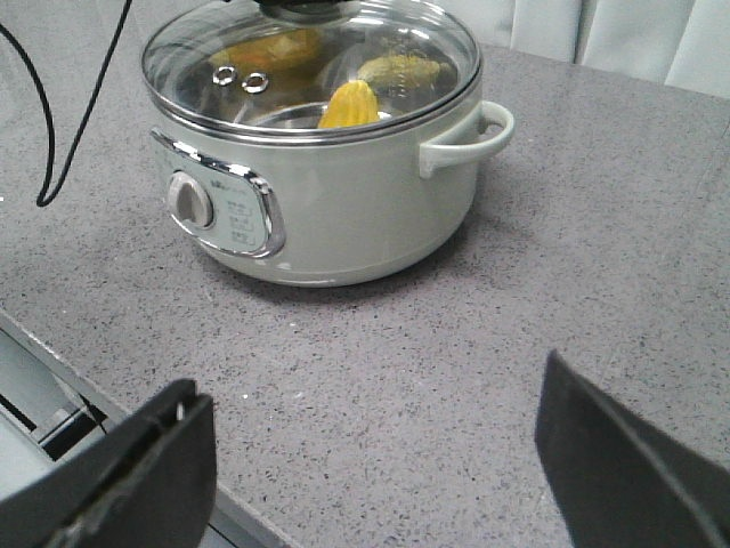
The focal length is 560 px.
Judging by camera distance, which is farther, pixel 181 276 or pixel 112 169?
pixel 112 169

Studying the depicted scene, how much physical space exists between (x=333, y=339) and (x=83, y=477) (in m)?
0.311

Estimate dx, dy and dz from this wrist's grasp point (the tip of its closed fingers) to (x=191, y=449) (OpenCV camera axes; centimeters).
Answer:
(-3.4, 0.3, -1.3)

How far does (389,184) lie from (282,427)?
6.36 inches

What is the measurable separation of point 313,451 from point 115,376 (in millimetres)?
145

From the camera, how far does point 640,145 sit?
55.8 cm

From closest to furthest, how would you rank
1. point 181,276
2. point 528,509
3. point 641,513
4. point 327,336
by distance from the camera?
point 641,513
point 528,509
point 327,336
point 181,276

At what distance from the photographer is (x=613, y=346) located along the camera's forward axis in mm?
376

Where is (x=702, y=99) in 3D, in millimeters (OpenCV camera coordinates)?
(374, -176, 622)

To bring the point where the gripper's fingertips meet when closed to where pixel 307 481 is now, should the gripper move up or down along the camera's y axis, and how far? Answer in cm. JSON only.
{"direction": "down", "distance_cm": 9.0}

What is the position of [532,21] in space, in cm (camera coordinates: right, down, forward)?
(21.1, -29.6, 70.0)

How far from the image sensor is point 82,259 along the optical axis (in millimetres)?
457

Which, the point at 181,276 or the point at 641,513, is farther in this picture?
the point at 181,276

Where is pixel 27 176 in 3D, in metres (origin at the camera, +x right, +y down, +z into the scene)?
(-0.325, -0.082, 0.551)

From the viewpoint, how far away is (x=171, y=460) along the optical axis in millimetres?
95

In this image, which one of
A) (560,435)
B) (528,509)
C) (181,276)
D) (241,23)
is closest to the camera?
(560,435)

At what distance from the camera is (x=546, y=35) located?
0.701 metres

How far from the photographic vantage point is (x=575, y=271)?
1.411 feet

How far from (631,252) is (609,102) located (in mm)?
256

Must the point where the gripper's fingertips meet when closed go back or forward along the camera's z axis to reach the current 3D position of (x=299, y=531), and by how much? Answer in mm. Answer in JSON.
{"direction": "forward", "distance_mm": 177}

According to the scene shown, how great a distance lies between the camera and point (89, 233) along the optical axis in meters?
0.482

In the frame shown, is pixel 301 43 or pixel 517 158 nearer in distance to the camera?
pixel 301 43

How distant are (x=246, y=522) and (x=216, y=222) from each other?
181mm

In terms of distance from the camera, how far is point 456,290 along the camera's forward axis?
0.419m

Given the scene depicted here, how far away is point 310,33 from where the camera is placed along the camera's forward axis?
0.492 meters

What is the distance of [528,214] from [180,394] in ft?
1.392

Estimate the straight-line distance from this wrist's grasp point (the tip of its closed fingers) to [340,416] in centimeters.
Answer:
23.5
